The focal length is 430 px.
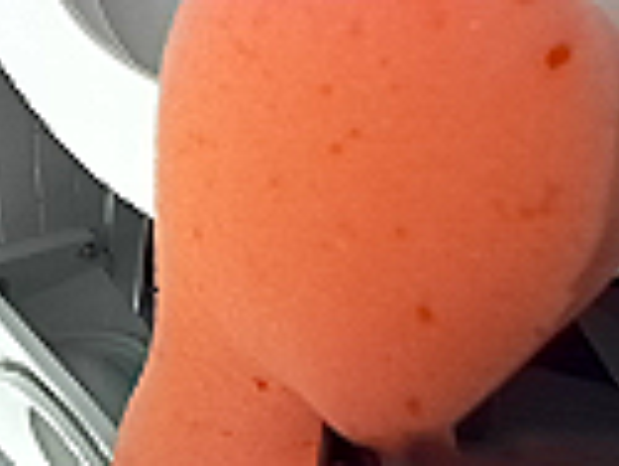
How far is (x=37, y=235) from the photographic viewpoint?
0.87 metres

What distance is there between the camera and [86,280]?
1004 mm

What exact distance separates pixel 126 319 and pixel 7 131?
1.516ft

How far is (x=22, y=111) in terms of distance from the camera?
70.0cm

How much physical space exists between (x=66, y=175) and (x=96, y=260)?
25.1 cm

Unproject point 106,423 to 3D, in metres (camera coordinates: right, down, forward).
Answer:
(-0.308, 0.289, 0.634)

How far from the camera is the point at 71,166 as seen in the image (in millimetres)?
845

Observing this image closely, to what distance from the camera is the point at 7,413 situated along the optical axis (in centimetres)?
71.0

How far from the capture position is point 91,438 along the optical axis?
0.62m

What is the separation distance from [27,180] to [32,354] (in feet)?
1.07

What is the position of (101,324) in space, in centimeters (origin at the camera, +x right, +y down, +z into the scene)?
(-46.4, 20.4, 93.6)

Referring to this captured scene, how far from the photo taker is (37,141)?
756 millimetres

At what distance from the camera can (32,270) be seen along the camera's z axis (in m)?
0.88

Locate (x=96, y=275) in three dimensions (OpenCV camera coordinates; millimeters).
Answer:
(-520, 103, 1025)

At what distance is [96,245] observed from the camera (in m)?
1.00
